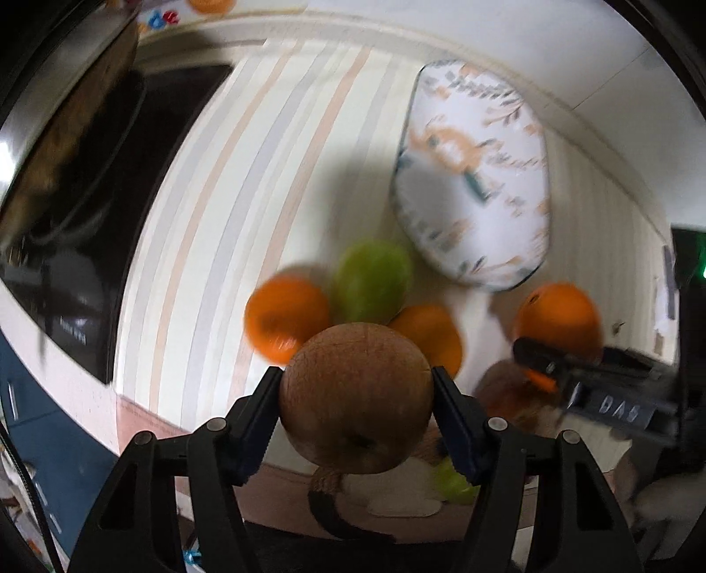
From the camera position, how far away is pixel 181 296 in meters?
0.220

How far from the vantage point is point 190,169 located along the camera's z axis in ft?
0.743

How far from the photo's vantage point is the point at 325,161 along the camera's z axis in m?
0.238

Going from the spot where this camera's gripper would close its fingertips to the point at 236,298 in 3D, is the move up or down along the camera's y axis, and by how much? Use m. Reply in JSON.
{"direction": "up", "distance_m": 0.035}

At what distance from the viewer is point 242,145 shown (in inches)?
9.15

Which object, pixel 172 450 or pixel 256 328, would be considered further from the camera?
pixel 256 328

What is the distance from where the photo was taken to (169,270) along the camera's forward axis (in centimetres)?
22.0

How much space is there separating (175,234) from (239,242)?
7.5 centimetres

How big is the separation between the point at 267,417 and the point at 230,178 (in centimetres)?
23.5

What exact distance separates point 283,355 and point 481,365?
185 mm

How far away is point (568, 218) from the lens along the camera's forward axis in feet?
0.864

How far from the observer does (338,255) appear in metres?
0.234

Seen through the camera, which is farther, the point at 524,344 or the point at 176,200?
the point at 176,200

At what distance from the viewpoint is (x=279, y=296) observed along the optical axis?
0.185 metres

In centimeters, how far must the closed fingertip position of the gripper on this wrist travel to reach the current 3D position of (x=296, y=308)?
7.1

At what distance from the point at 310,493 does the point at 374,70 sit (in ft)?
1.599

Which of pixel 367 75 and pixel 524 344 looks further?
pixel 367 75

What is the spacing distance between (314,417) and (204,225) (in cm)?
22.3

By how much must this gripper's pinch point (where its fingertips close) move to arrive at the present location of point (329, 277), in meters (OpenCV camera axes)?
(-0.022, -0.054, 0.102)

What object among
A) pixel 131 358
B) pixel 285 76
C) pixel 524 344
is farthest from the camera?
pixel 285 76

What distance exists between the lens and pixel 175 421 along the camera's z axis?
21.1 centimetres

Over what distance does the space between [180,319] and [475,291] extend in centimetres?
28.4

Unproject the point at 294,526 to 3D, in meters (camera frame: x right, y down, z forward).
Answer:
(-0.066, 0.249, 0.213)

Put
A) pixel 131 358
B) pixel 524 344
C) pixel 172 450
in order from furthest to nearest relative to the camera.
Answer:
pixel 131 358 → pixel 524 344 → pixel 172 450

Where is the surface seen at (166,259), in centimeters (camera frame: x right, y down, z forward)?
(-18.9, -3.9, 22.0)

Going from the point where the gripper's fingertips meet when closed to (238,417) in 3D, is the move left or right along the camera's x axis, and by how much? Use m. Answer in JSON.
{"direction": "left", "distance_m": 0.039}

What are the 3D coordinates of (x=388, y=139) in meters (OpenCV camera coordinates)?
(0.034, -0.165, 0.242)
